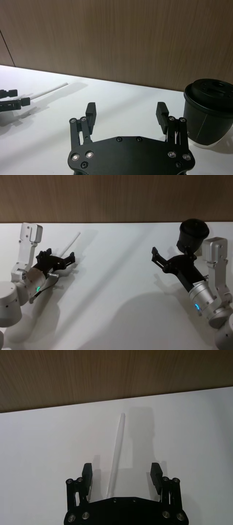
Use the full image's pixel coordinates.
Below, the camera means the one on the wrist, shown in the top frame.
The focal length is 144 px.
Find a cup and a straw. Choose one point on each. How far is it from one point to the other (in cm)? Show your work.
Cup: at (209, 113), depth ≈ 20.2 cm
Straw: at (49, 90), depth ≈ 43.0 cm
Difference in the image plane ≈ 33.6 cm
Depth difference = 43.0 - 20.2 = 22.8 cm
Distance = √(difference in the image plane² + depth difference²) = √(33.6² + 22.8²) = 40.6 cm
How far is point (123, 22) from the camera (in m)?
0.37
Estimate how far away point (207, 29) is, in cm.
31.7
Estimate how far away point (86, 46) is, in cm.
44.0
